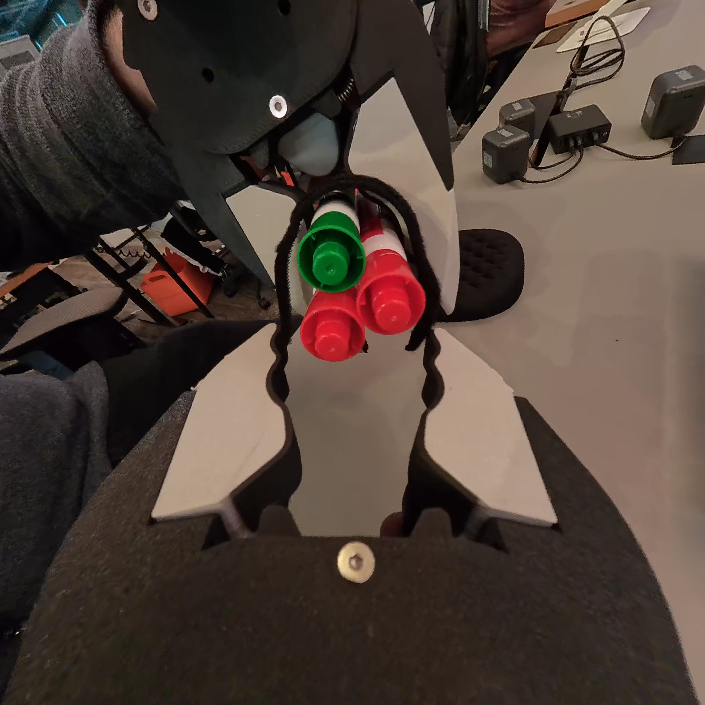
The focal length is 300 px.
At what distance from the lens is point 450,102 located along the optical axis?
5.449ft

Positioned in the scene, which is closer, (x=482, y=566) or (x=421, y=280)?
(x=482, y=566)

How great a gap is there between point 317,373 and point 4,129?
27.0cm

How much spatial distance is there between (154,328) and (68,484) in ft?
6.96

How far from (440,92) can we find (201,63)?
0.08 meters

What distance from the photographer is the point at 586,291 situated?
0.814ft

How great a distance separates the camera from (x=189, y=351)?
41.6 cm

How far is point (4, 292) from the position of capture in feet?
4.12

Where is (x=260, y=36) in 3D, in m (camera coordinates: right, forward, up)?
(-0.028, 0.092, 0.095)

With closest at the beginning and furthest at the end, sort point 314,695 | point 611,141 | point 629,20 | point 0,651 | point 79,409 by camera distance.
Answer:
point 314,695 < point 0,651 < point 79,409 < point 611,141 < point 629,20

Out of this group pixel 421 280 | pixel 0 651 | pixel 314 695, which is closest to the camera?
pixel 314 695

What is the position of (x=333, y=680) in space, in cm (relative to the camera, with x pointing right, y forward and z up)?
(-0.2, 3.8, -4.1)

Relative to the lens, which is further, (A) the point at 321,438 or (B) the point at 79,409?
(B) the point at 79,409

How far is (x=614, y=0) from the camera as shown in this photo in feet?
2.57

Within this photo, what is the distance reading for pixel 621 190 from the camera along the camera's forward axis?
0.32 meters

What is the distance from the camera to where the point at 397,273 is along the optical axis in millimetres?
77

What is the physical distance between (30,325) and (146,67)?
23.35 inches

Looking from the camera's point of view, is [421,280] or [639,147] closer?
[421,280]

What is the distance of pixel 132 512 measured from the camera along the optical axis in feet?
0.19

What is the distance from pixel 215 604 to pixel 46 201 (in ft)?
1.03

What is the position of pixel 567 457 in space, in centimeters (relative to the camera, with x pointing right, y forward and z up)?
(5.1, 7.1, -2.5)

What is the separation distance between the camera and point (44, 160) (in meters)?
0.20
